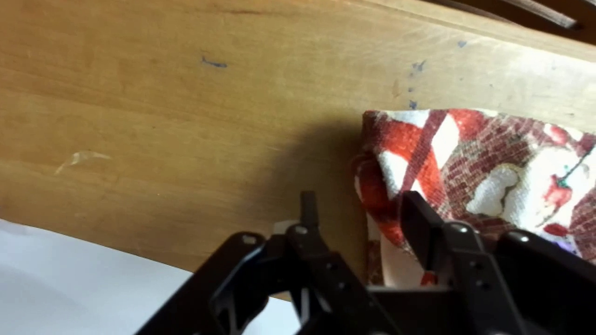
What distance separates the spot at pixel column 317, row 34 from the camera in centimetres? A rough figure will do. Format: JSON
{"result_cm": 20}
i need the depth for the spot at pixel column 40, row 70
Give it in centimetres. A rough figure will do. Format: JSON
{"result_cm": 19}
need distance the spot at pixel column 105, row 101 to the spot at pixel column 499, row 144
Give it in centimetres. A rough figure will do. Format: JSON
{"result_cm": 24}
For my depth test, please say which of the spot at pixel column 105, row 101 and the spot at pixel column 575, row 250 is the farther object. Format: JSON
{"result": "spot at pixel column 575, row 250"}
